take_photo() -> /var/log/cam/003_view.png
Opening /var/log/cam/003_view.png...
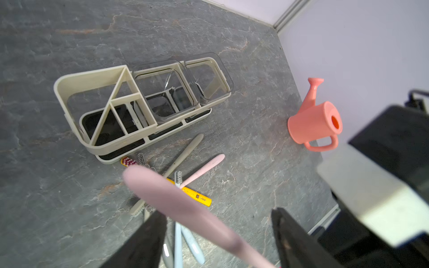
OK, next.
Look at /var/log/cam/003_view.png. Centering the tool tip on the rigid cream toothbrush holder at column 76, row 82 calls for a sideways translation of 15.3 centimetres left.
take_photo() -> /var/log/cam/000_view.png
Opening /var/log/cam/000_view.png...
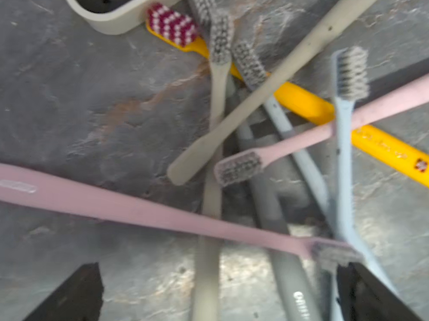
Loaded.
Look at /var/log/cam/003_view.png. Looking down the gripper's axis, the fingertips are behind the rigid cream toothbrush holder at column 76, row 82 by 10.7 centimetres.
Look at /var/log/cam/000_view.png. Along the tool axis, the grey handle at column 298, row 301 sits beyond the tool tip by 2.6 centimetres.
